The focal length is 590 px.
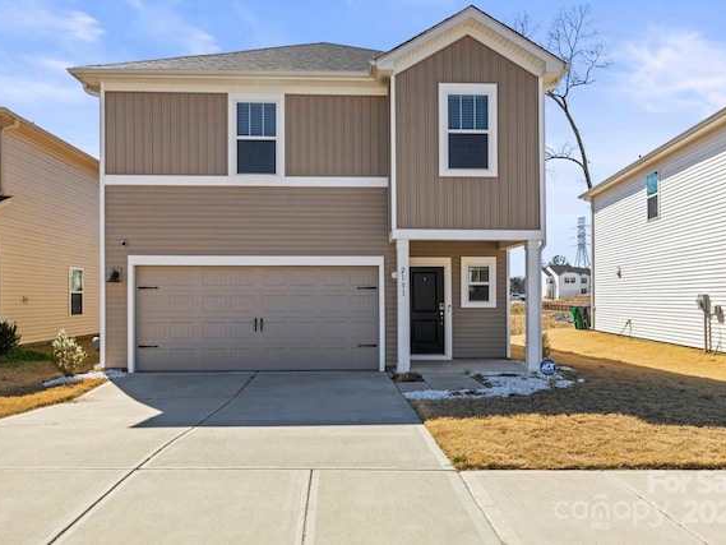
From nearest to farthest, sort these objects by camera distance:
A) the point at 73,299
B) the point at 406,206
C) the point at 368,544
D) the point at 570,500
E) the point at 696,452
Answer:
1. the point at 368,544
2. the point at 570,500
3. the point at 696,452
4. the point at 406,206
5. the point at 73,299

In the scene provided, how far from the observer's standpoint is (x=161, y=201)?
11.8 metres

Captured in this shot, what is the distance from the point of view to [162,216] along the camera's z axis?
38.6 ft

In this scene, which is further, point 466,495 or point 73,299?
point 73,299

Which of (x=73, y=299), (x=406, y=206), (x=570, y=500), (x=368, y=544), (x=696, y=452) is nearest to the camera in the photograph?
(x=368, y=544)

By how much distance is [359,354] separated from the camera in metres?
11.9

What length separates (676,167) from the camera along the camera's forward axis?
54.7ft

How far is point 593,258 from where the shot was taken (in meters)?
23.6

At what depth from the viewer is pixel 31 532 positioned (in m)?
4.07

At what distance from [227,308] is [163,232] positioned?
6.36 ft

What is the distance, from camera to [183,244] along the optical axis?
38.6ft

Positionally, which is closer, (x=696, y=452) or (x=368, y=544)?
(x=368, y=544)

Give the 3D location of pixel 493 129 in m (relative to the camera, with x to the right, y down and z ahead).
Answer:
(2.49, -2.73, 11.29)

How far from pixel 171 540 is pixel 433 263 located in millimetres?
9891

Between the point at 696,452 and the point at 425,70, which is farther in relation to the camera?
the point at 425,70

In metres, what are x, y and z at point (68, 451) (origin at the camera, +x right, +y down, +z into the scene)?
(-2.97, 1.80, 6.02)

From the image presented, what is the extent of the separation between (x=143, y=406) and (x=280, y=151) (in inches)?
223

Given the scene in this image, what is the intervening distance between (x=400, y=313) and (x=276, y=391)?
285 centimetres

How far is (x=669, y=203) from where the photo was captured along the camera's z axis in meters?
17.2

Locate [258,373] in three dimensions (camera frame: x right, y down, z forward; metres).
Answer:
(-2.03, 1.96, 11.54)

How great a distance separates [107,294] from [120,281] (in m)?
0.38

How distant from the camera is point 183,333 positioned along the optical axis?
11.8m

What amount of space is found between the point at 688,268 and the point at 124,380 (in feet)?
47.4
